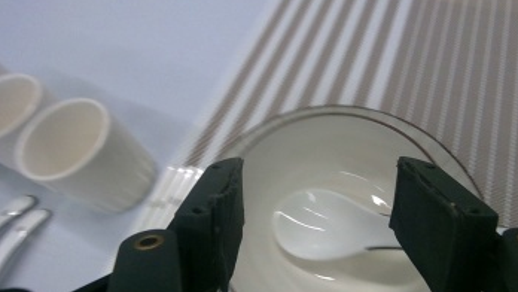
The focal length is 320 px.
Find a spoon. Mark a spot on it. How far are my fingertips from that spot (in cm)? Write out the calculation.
Where the fingertips would meet: at (315, 177), depth: about 11.2 cm
Spoon: at (328, 228), depth: about 18.8 cm
Ahead = object depth - fingertip depth = 18.8 - 11.2 = 7.6 cm
Right of the fingertips: about 1.3 cm
Down from the fingertips: about 3.4 cm
Total distance = sqrt(ahead^2 + right^2 + down^2) = sqrt(7.6^2 + 1.3^2 + 3.4^2) = 8.4 cm
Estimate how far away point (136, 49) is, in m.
0.351
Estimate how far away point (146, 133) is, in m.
0.290
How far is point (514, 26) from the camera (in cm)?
29.7
